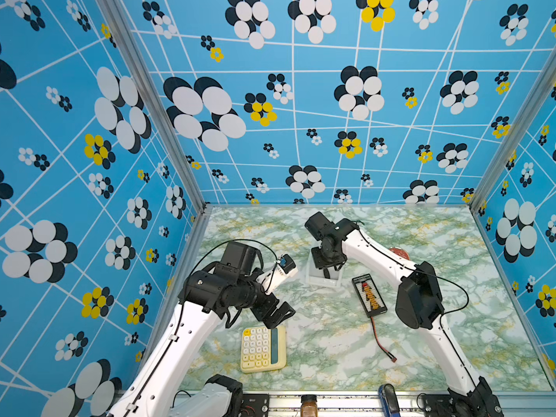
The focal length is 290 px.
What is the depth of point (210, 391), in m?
0.613
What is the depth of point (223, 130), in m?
0.997
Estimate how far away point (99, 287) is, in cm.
71.1
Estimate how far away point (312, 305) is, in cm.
94.2
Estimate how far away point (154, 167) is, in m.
0.946
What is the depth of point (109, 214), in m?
0.745
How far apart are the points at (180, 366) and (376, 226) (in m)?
0.882
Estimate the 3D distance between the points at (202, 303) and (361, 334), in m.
0.560
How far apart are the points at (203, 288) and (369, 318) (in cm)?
57.9
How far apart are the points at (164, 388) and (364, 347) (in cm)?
58.7
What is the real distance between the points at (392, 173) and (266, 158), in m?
0.501
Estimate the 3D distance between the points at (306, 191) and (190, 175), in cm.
46.5
